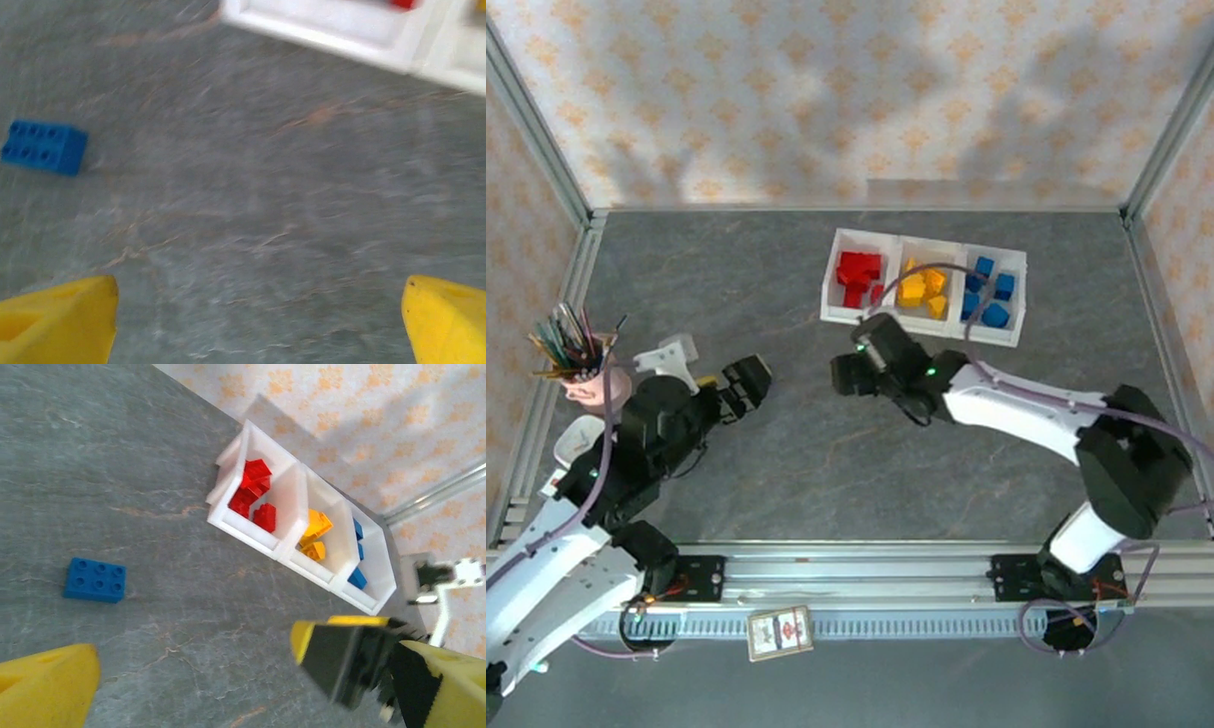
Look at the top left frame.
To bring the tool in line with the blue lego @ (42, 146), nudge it left.
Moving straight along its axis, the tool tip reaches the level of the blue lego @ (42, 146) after 140 millimeters.
